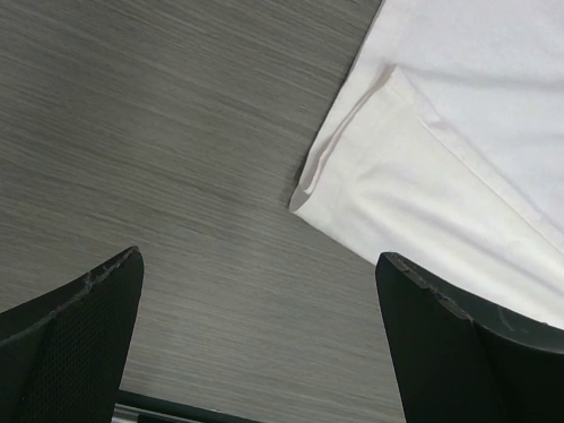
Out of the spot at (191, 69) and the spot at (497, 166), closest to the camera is the spot at (191, 69).
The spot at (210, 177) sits 32.7 centimetres from the camera.
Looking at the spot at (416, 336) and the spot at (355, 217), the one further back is the spot at (355, 217).
